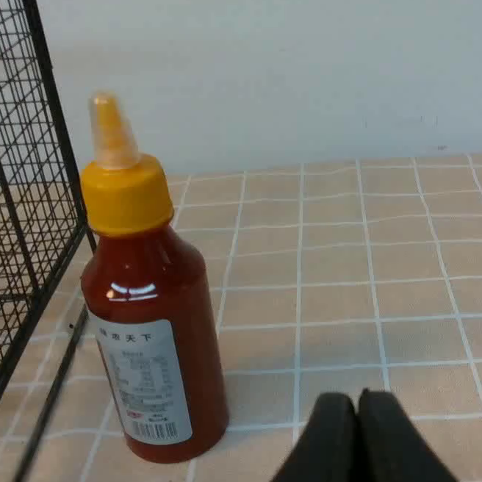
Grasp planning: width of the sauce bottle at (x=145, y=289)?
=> 1.9 inches
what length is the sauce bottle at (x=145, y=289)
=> 6.4 inches
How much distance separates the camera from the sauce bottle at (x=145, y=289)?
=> 10.3 inches
